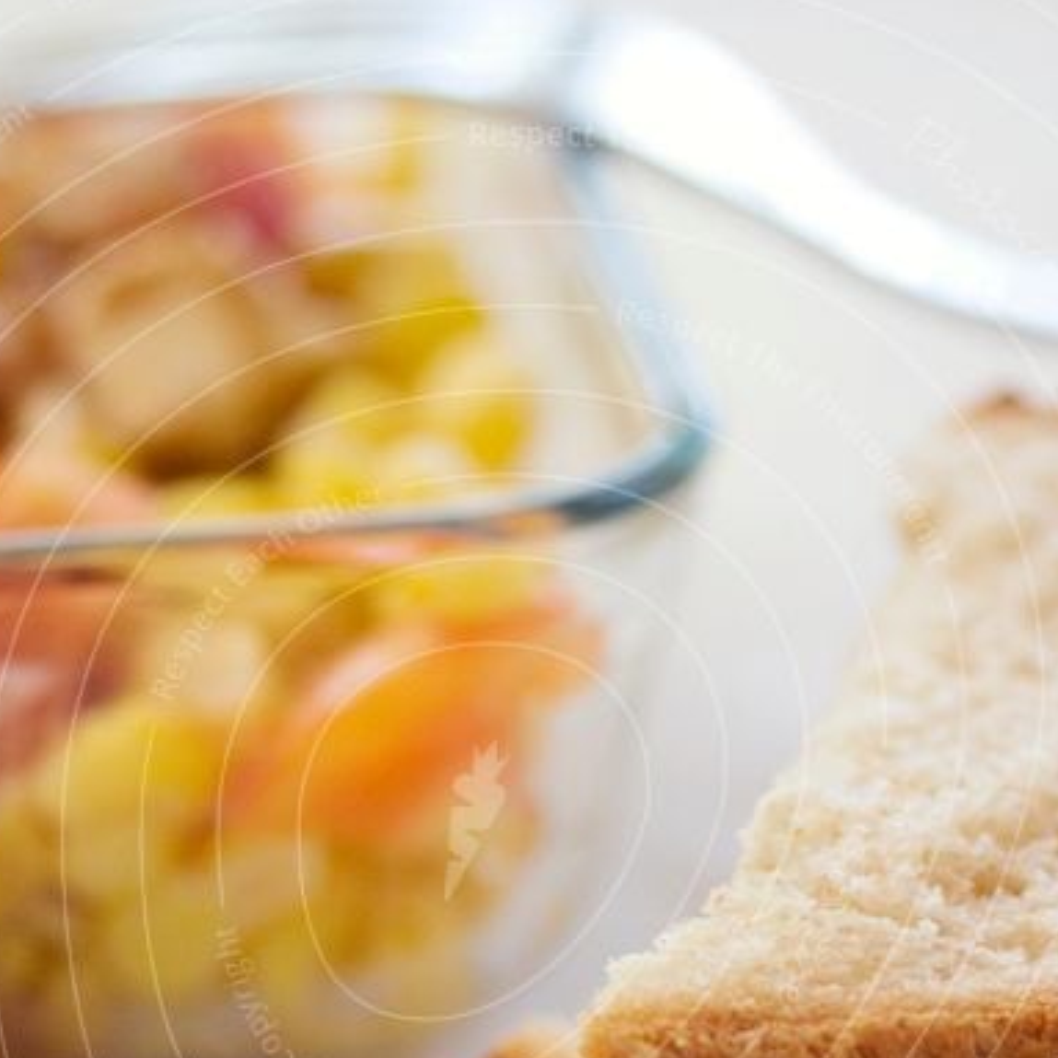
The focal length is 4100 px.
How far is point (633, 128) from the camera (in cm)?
33.1
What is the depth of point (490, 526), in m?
0.277
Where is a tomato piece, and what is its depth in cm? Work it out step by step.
Pixel: (404, 725)
Opposite edges: (230, 813), (587, 628)
Span in the image = sqrt((587 - 230)**2 + (813 - 628)**2) = 402 px
Physical span ~ 2.8 cm
Depth = focal length * physical span / span in the image = 4100 * 2.8 / 402 = 28.6 cm
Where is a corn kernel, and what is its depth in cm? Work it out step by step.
Pixel: (131, 766)
Opposite edges: (29, 788), (222, 749)
Span in the image = sqrt((222 - 29)**2 + (788 - 749)**2) = 197 px
Physical span ~ 1.3 cm
Depth = focal length * physical span / span in the image = 4100 * 1.3 / 197 = 27.1 cm
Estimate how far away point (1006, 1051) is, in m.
0.247
